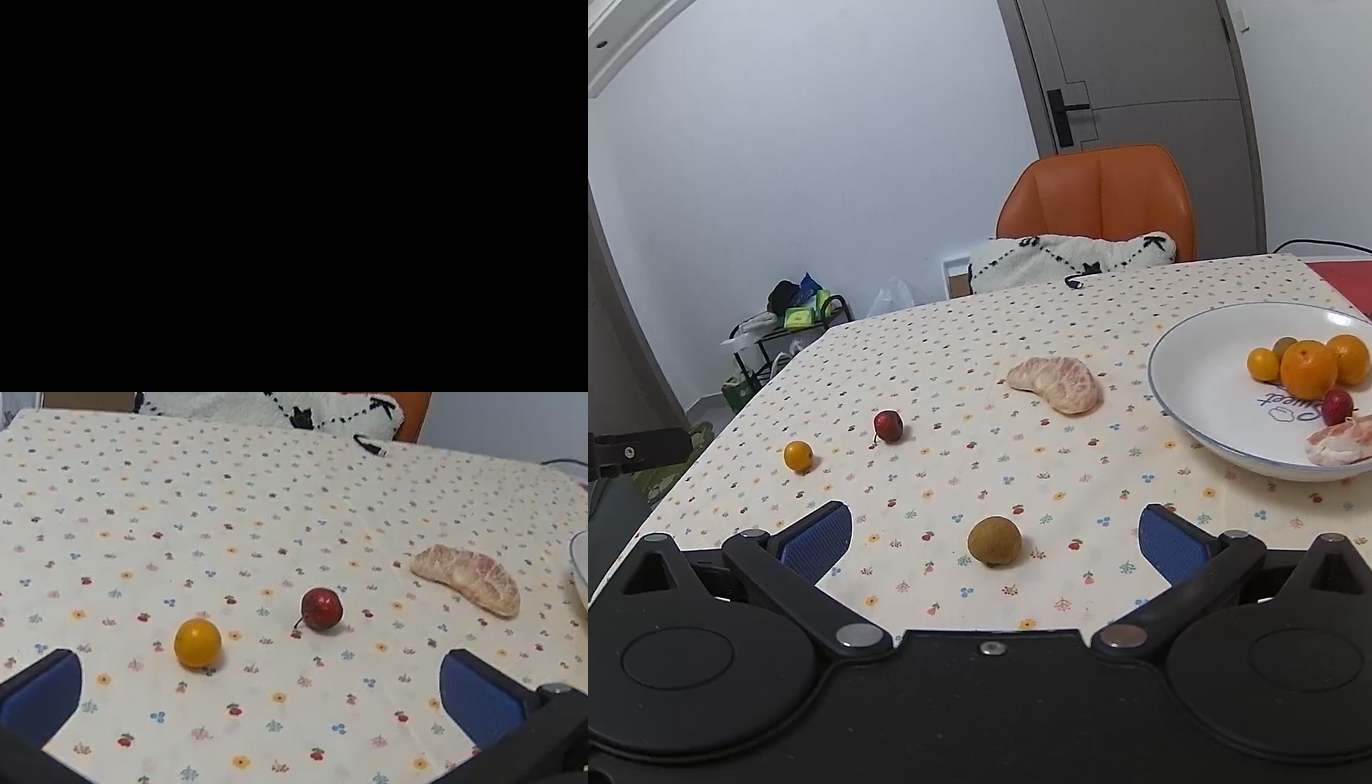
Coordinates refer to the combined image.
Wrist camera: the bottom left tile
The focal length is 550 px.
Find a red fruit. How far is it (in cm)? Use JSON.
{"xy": [322, 609], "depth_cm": 31.9}
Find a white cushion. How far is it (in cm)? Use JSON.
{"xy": [270, 396], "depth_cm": 95.3}
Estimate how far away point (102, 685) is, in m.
0.257
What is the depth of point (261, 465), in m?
0.527
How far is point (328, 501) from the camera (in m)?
0.484
